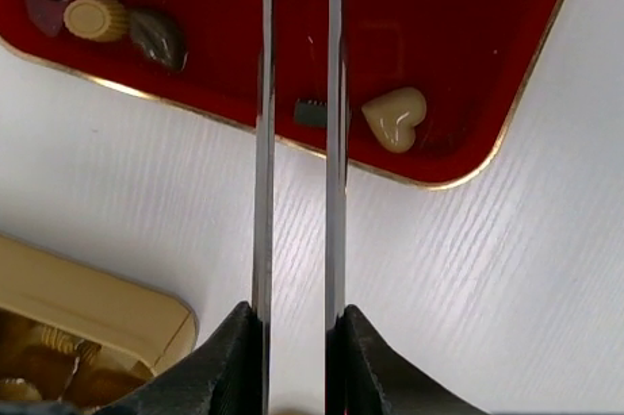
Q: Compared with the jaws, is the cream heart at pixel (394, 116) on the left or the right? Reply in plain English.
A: For alignment with the cream heart at pixel (394, 116), the direction of travel is right.
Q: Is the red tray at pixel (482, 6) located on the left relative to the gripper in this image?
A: no
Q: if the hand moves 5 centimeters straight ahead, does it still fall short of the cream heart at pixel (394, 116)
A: yes
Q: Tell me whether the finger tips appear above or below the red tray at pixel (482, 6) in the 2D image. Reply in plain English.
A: The finger tips appear below the red tray at pixel (482, 6) in the 2D image.
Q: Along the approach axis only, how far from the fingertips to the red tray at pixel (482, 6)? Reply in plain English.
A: For the fingertips to be even with the red tray at pixel (482, 6), the arm must advance 14.2 centimeters.
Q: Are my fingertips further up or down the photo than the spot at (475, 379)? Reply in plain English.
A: In the photo, the fingertips appear further up.
